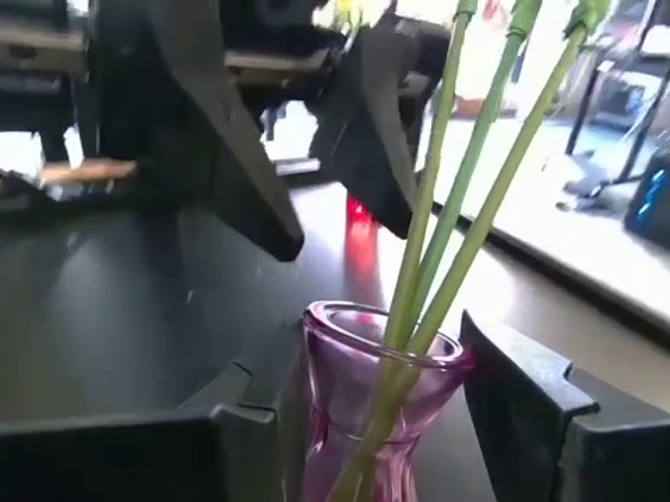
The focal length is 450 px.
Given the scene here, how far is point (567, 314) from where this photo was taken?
49.3 centimetres

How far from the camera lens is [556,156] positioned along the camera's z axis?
3.712m

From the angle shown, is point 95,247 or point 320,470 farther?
point 95,247

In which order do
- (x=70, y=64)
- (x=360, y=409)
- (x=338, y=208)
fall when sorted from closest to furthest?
(x=360, y=409), (x=70, y=64), (x=338, y=208)

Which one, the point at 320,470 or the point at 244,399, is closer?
the point at 244,399

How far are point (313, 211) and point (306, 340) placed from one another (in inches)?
23.73

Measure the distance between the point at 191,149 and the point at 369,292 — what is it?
384 mm

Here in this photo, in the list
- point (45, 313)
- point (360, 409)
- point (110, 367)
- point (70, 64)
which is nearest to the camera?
point (360, 409)

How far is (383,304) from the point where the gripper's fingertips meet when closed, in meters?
0.383

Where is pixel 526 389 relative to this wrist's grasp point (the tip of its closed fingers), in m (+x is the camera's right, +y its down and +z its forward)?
(0.013, 0.003, -0.040)

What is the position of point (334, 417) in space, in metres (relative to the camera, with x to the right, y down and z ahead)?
(0.000, 0.035, 0.095)

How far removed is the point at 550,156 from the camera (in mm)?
3716

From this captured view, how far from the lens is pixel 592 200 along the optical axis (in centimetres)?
304.5

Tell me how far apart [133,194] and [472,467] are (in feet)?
1.804

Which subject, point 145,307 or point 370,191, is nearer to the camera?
point 370,191

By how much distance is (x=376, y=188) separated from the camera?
16.2 cm

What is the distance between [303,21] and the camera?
170 mm

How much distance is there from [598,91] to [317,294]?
13.128ft

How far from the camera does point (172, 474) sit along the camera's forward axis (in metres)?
0.037

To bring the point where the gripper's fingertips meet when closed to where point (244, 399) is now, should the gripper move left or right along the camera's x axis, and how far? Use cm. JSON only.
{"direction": "left", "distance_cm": 3.0}

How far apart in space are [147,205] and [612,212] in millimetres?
3152

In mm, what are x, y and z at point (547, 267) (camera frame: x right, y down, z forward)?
(274, 21, 566)

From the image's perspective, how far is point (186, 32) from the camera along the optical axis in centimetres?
12.7

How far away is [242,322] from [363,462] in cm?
36.4

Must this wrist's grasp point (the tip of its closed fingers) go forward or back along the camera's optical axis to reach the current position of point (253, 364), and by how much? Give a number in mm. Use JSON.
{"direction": "back", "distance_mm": 34}

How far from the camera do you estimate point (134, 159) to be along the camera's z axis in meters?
0.156

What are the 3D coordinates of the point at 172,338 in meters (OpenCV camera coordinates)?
(-0.148, 0.080, 0.422)
